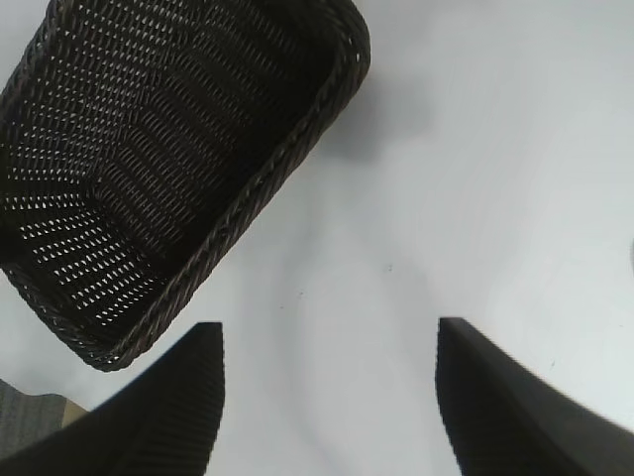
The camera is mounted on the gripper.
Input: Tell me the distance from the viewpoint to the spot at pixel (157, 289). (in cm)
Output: 38.5 centimeters.
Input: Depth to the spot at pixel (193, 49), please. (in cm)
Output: 39.4 centimeters.
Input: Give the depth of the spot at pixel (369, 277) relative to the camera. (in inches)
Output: 14.2 inches.
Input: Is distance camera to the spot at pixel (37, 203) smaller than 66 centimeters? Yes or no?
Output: Yes.
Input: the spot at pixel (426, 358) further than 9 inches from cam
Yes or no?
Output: Yes.
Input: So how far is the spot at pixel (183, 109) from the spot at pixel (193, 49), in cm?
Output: 4.6 centimeters.
